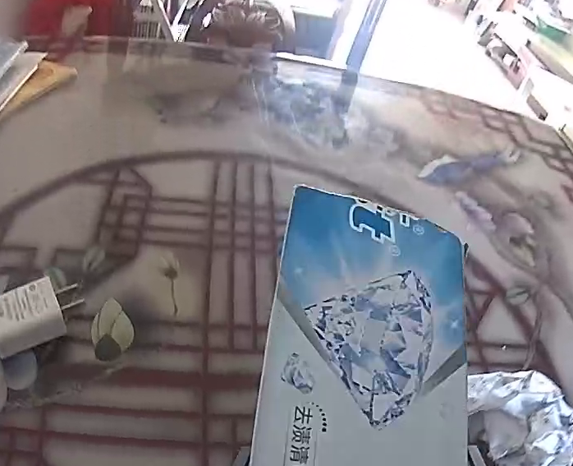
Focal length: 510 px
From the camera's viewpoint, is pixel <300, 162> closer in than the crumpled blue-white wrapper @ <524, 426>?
no
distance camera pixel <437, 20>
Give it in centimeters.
403.4 centimeters
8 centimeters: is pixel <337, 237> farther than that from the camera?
yes
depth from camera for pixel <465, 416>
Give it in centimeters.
10.1 centimeters
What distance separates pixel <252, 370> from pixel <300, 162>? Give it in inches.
8.4 inches
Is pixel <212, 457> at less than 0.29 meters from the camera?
yes
